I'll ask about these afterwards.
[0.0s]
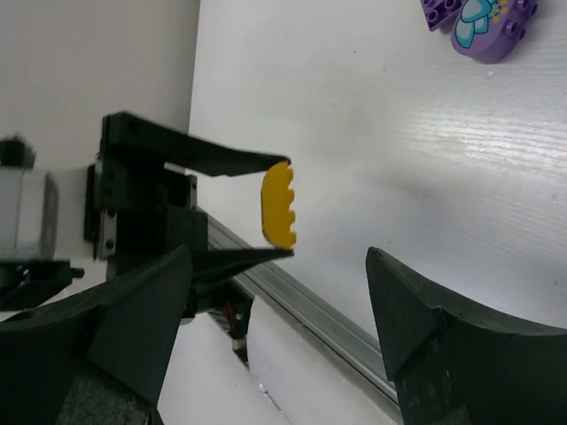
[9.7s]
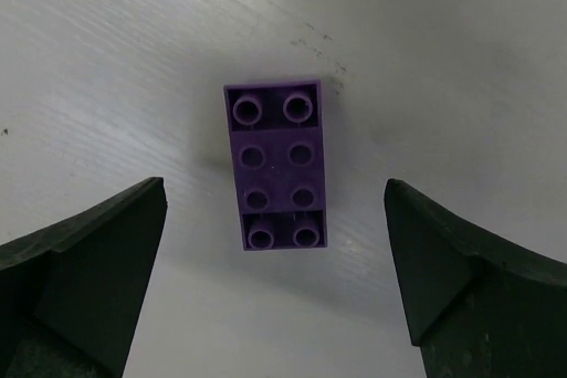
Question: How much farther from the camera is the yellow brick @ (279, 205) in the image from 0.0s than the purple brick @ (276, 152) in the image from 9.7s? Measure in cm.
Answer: 10.5

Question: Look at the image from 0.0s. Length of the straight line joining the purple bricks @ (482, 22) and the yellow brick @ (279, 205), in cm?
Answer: 20.1

